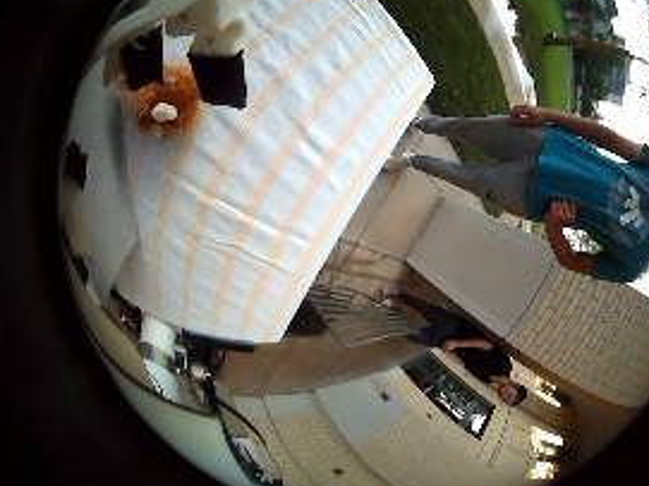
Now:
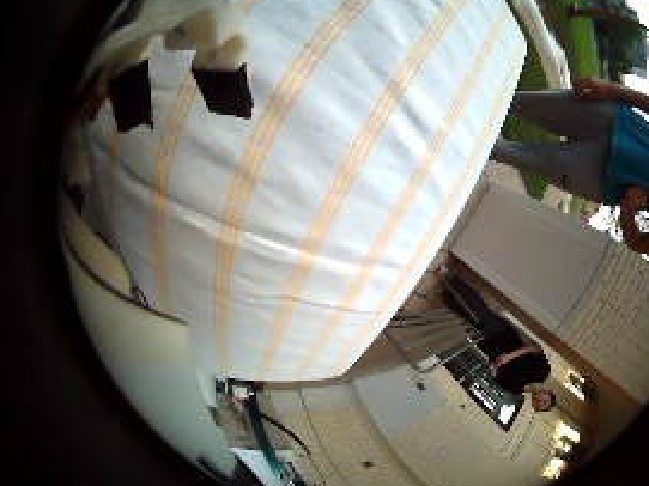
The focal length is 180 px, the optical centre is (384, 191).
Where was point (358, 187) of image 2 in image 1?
[278, 182]
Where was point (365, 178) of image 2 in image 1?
[282, 177]
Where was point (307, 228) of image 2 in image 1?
[249, 201]
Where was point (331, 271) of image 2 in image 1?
[262, 231]
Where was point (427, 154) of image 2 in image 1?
[323, 164]
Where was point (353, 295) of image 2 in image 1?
[277, 254]
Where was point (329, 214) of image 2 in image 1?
[261, 194]
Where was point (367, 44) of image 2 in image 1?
[286, 103]
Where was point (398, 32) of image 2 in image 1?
[305, 94]
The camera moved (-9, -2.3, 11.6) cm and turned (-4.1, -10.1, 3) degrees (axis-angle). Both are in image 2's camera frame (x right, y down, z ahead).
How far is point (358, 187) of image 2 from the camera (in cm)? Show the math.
Match in image 1: (278, 182)
Lens distortion: too large to triangulate
Depth ~ 14.1 cm
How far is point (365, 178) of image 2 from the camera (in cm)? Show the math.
Match in image 1: (282, 177)
Lens distortion: too large to triangulate
Depth ~ 14.2 cm
